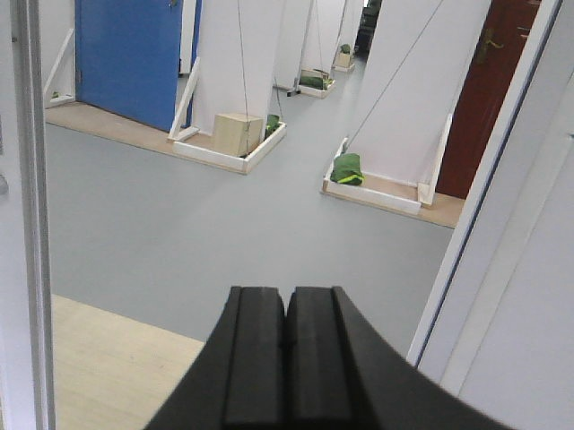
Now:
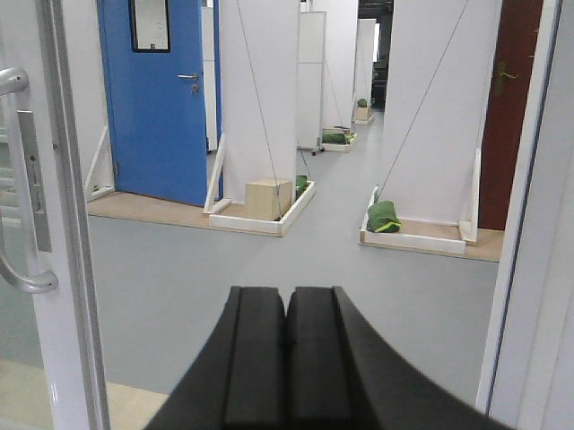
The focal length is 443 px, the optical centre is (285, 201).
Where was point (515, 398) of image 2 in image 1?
[447, 353]
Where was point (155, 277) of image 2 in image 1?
[111, 196]
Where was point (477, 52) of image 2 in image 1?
[469, 15]
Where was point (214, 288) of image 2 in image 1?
[171, 216]
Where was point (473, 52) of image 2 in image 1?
[465, 14]
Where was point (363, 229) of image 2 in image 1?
[327, 178]
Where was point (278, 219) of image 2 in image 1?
[244, 156]
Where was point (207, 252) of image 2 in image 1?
[168, 179]
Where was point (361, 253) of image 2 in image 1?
[322, 202]
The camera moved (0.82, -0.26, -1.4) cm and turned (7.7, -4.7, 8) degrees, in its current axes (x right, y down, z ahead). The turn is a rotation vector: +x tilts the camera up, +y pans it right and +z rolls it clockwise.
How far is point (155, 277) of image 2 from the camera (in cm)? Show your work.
Same point in image 1: (111, 196)
Lens distortion: small
With the camera's turn undone = (111, 196) rotated by (-7.7, 4.7, -8) degrees = (155, 276)
Parallax in y = 276 - 277 = -1 px, too small to triangulate
Depth by eye ~ 235.8 cm
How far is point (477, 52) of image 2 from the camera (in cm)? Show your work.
Same point in image 1: (469, 15)
Lens distortion: small
With the camera's turn undone = (469, 15) rotated by (-7.7, 4.7, -8) degrees = (479, 51)
Parallax in x = 479 - 477 = 2 px, too small to triangulate
Depth by eye ~ 278.6 cm
